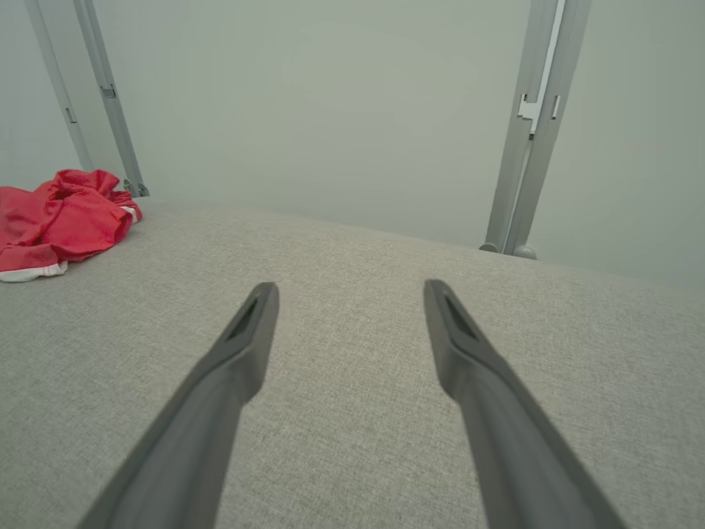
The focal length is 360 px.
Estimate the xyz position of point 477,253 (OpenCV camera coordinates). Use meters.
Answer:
(0.143, -0.012, 0.418)

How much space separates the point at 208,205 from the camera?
55.5cm

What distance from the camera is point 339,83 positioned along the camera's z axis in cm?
68.6

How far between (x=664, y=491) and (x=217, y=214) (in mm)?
519

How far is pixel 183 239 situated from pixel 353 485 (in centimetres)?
34.9

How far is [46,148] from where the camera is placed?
2.727ft

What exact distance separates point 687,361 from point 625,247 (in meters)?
0.428

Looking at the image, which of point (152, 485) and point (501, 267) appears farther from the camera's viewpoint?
point (501, 267)

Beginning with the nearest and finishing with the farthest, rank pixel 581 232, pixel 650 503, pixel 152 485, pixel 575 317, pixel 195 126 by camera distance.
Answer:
pixel 152 485
pixel 650 503
pixel 575 317
pixel 581 232
pixel 195 126

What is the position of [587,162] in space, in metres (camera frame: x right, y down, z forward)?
(0.379, -0.164, 0.592)

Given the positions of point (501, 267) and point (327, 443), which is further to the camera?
point (501, 267)

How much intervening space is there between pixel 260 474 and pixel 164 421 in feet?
0.517

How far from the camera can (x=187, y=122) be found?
0.884 metres

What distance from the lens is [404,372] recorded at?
252mm

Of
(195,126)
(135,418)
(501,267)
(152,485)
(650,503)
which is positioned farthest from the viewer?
(195,126)

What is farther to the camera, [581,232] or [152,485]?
[581,232]

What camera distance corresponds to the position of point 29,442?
0.212 m

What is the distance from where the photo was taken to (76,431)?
21.8 centimetres

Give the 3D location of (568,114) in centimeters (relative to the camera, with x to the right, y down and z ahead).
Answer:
(33.9, -23.5, 57.3)

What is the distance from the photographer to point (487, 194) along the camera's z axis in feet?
2.210

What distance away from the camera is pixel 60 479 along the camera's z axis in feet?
0.639

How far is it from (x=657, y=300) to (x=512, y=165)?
0.358 metres

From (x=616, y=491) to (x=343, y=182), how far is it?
2.235 feet
